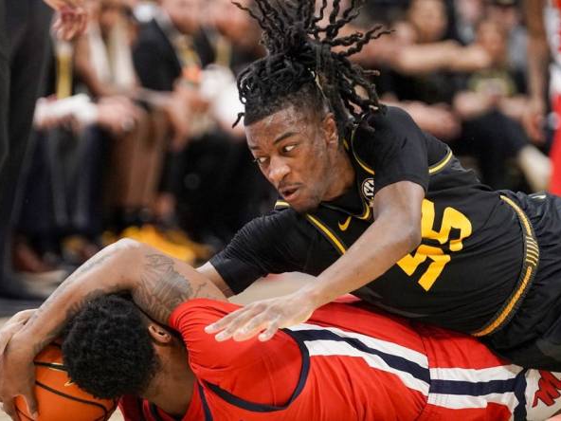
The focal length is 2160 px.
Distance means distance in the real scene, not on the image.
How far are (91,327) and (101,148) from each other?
9.19 meters

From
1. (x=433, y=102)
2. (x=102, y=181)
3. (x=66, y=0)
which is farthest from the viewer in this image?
(x=433, y=102)

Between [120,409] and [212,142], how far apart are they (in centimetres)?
1046

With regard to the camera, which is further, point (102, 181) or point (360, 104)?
point (102, 181)

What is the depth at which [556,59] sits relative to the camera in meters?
13.3

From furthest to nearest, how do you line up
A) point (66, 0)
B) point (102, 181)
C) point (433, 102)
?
point (433, 102), point (102, 181), point (66, 0)

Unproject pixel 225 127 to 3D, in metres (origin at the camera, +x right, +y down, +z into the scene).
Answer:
(-0.42, -0.63, 16.44)

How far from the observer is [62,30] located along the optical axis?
28.9 feet

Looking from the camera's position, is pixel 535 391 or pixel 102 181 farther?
pixel 102 181

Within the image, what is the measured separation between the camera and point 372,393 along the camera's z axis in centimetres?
579

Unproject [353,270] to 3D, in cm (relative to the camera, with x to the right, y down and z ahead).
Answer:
(19, 15, 548)

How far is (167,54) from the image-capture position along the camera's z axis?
1587 cm

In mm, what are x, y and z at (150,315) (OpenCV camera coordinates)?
(-351, 282, 5814)

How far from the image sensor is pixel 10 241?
42.0 ft

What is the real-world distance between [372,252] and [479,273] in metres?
0.73

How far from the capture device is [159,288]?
19.2 feet

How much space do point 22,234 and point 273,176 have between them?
7863 millimetres

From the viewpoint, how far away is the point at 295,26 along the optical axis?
6.19 meters

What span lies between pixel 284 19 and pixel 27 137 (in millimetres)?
2631

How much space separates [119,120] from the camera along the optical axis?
14.3 m

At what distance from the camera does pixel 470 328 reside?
6243 mm

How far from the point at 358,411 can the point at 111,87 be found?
9.10m

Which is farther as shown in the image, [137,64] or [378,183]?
[137,64]
